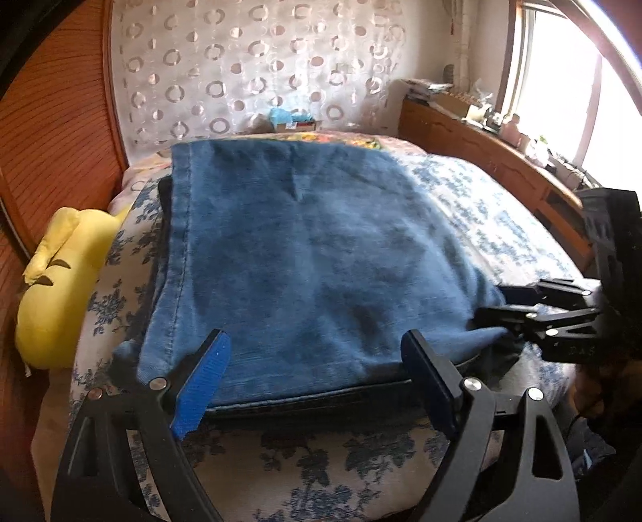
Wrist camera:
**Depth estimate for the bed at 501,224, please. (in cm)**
~29.7 cm

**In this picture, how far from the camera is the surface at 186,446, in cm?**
~10.4 cm

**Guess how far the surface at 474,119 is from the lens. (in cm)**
~122.9 cm

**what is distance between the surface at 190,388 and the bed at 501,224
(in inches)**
~16.3 in

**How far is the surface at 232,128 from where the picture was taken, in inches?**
~63.3 in

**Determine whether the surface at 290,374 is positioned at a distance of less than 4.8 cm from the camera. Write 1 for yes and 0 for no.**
0

